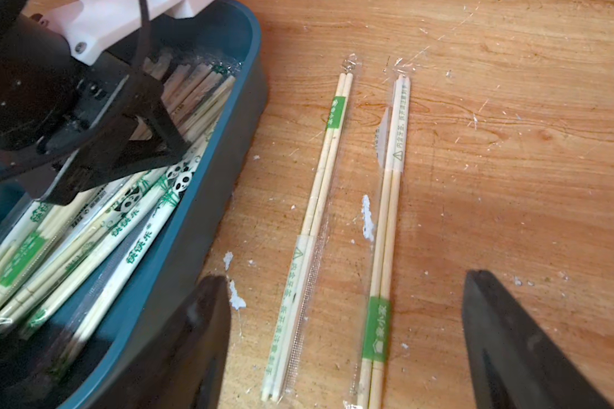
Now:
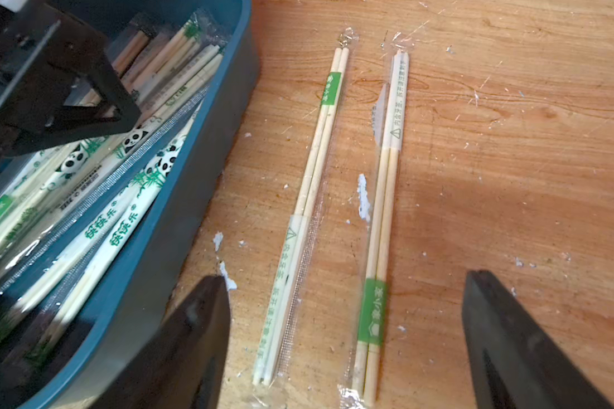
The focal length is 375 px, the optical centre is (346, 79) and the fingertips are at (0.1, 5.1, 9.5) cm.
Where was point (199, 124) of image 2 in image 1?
[213, 147]
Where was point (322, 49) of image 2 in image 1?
[327, 74]
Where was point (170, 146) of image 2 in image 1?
[184, 167]
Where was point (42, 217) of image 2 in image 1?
[64, 237]
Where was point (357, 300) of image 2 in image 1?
[361, 318]
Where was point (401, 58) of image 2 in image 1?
[403, 82]
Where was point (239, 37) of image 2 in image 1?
[250, 64]
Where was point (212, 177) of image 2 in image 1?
[223, 198]
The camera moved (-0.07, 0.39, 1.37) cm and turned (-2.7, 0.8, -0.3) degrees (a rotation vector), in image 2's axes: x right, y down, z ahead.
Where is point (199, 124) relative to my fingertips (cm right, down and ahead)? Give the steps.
In image 1: (213, 147)
Lens distortion: small
With the camera's turn undone = (213, 147) rotated by (2.7, -0.8, 0.3) degrees = (208, 128)
Parallax in x = 208 − 199 = 9 px, too small to triangulate
Depth by eye ≈ 20.0 cm
Right of the camera ≈ -7.8 cm
Down from the camera ≈ 2.2 cm
From the fingertips = (right, down, depth) − fingertips = (-7.8, 2.2, 20.0) − (0.1, 5.1, 9.5) = (-7.9, -2.9, 10.5) cm
Between the fingers? no
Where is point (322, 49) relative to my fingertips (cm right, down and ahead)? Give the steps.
In image 1: (327, 74)
Lens distortion: small
With the camera's turn undone = (327, 74) rotated by (2.7, -0.8, 0.3) degrees = (322, 56)
Parallax in y = 56 − 49 = 7 px, too small to triangulate
Depth by eye ≈ 30.0 cm
Right of the camera = (x − centre x) × depth ÷ focal length = (322 − 346) × 30.0 ÷ 375 = -1.9 cm
Down from the camera = (y − centre y) × depth ÷ focal length = (49 − 79) × 30.0 ÷ 375 = -2.4 cm
From the fingertips = (right, down, depth) − fingertips = (-1.9, -2.4, 30.0) − (0.1, 5.1, 9.5) = (-2.0, -7.5, 20.5) cm
Between the fingers? no
